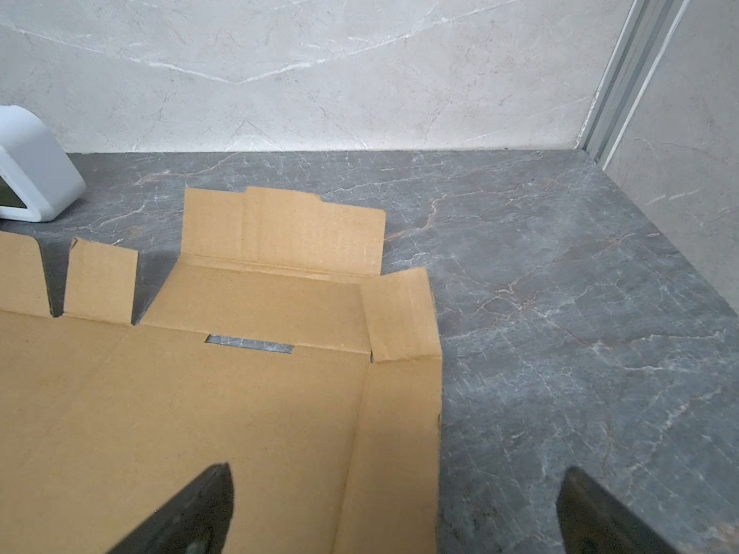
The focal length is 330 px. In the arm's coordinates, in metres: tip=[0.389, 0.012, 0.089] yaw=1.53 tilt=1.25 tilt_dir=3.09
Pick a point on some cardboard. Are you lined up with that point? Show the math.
Cardboard: at (90, 409)
Where the gripper would land if lowered straight down: (386, 542)
Offset right in the image ≈ -0.167 m
Offset up in the image ≈ 0.058 m
Image right, in the arm's axes = (cos(yaw), sin(yaw)) = (cos(1.53), sin(1.53)) = (0.041, 0.999)
Image up, in the arm's axes = (-sin(yaw), cos(yaw)) = (-0.999, 0.041)
Move = offset right × image right + offset up × image up = -0.167 × (0.041, 0.999) + 0.058 × (-0.999, 0.041) = (-0.065, -0.164) m
Target = tip + move = (0.389, 0.012) + (-0.065, -0.164) = (0.324, -0.152) m
Distance to move = √((-0.065)² + (-0.164)²) = 0.176 m
Lined up (within 0.02 m)? 0.176 ≥ 0.02, so no
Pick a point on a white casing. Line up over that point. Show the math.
White casing: at (4, 133)
Where the gripper would land if lowered straight down: (386, 542)
Offset right in the image ≈ -0.286 m
Offset up in the image ≈ 0.224 m
Image right, in the arm's axes = (cos(yaw), sin(yaw)) = (cos(1.53), sin(1.53)) = (0.041, 0.999)
Image up, in the arm's axes = (-sin(yaw), cos(yaw)) = (-0.999, 0.041)
Move = offset right × image right + offset up × image up = -0.286 × (0.041, 0.999) + 0.224 × (-0.999, 0.041) = (-0.236, -0.277) m
Target = tip + move = (0.389, 0.012) + (-0.236, -0.277) = (0.153, -0.265) m
Distance to move = √((-0.236)² + (-0.277)²) = 0.364 m
Lined up before moving (within 0.02 m)? 0.364 ≥ 0.02, so no
